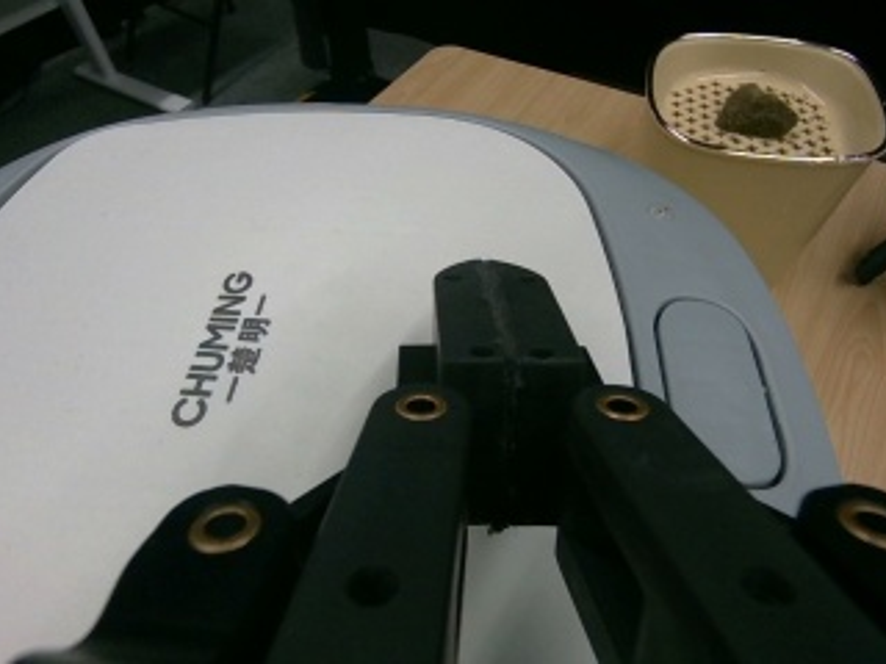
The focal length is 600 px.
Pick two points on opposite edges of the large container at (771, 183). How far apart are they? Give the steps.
Actual size ~ 15.7 cm
Edges: (676, 41), (840, 198)
Size in the image = sqrt((840 - 676)**2 + (198 - 41)**2) = 227 px
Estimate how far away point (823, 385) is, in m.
0.399
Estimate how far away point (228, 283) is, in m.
0.132
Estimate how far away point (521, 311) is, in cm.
9.9
